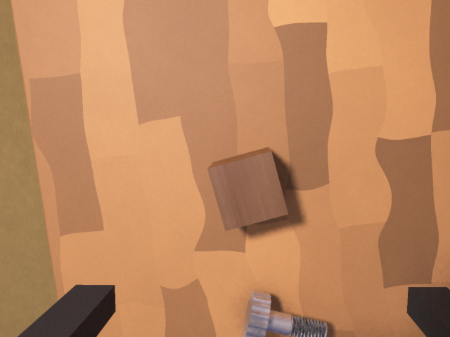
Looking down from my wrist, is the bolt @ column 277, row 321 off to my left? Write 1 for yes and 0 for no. 0
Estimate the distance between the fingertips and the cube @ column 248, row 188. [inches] roughly 4.8 in
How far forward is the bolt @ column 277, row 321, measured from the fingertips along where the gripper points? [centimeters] roughly 14.1 cm
